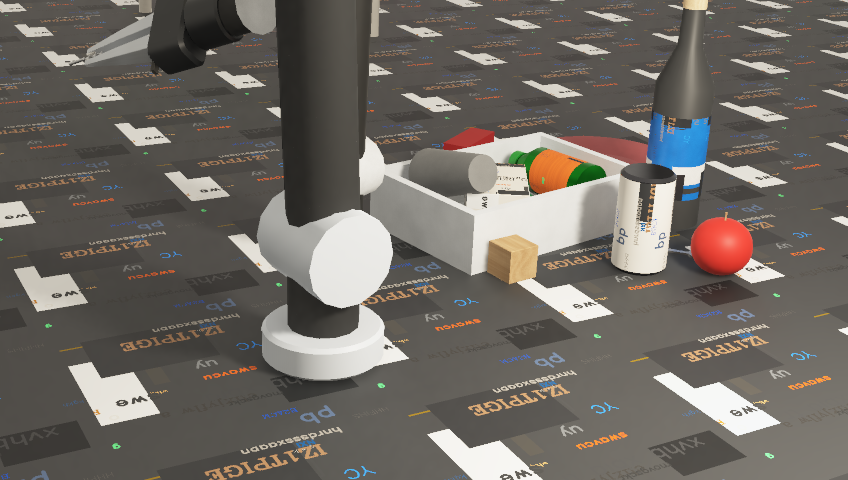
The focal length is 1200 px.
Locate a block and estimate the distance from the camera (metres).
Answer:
[512,259], 1.381 metres

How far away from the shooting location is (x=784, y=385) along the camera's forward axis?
1.191 metres

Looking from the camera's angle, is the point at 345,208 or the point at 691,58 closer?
the point at 345,208

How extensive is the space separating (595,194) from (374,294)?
0.335 m

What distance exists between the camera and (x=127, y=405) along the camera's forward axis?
1104mm

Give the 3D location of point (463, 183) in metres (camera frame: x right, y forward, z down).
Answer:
(0.048, 1.456, -0.069)

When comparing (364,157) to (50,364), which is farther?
(364,157)

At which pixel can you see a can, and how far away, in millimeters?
(643,218), 1399 millimeters

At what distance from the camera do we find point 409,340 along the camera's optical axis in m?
1.249

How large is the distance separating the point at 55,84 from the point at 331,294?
117.4cm

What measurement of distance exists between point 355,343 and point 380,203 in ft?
1.286

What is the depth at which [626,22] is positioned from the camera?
2.810m

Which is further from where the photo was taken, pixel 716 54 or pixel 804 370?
pixel 716 54

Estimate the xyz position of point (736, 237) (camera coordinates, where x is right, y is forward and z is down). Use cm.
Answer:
(36.6, 140.5, -0.3)

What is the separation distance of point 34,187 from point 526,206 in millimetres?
678

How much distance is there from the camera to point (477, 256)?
1408 mm

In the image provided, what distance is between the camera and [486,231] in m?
1.404

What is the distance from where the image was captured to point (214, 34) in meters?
1.475

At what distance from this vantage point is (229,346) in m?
1.220
